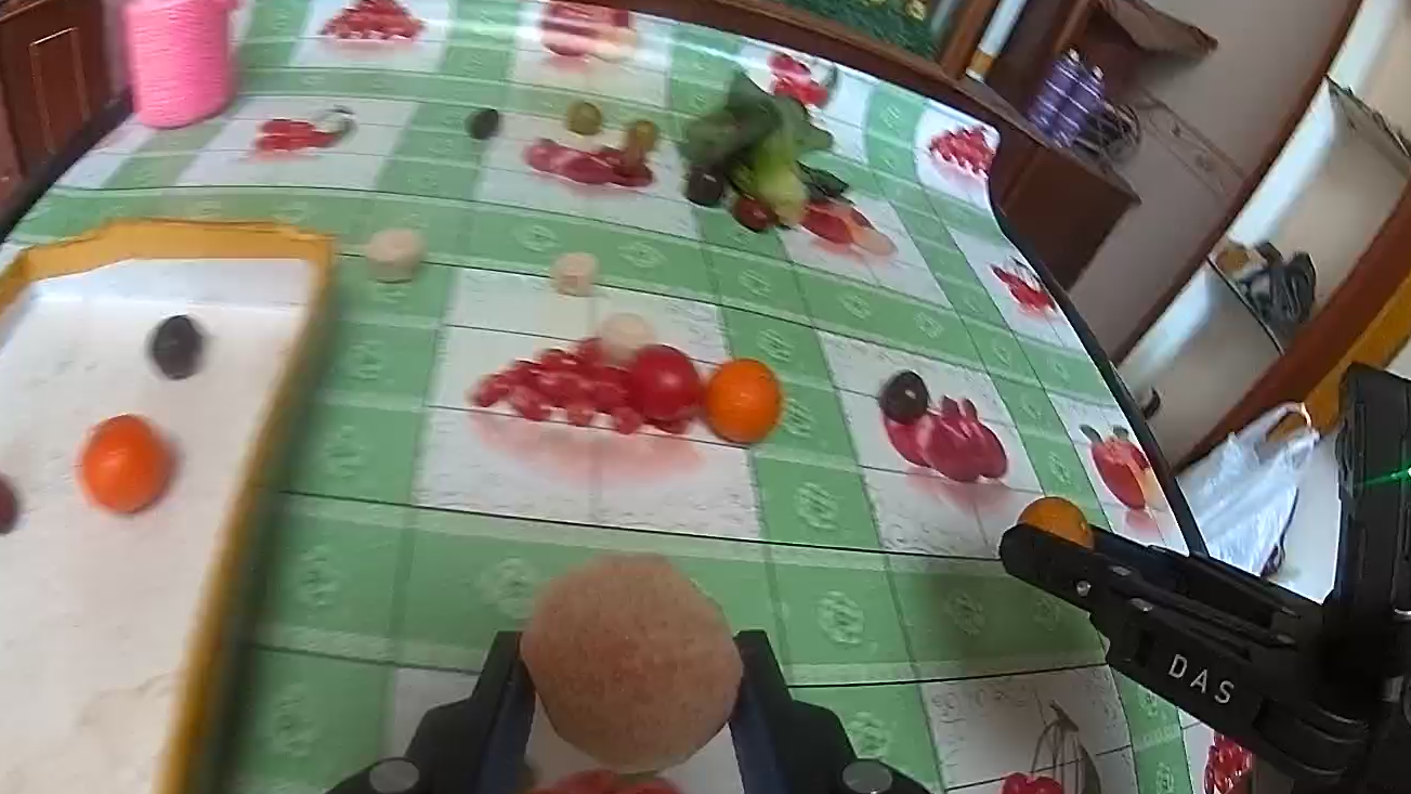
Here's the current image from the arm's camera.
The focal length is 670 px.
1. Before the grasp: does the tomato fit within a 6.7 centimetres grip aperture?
Yes.
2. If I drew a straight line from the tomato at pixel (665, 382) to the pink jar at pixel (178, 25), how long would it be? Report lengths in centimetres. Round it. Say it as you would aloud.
Forty centimetres.
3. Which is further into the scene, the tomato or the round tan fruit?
The tomato.
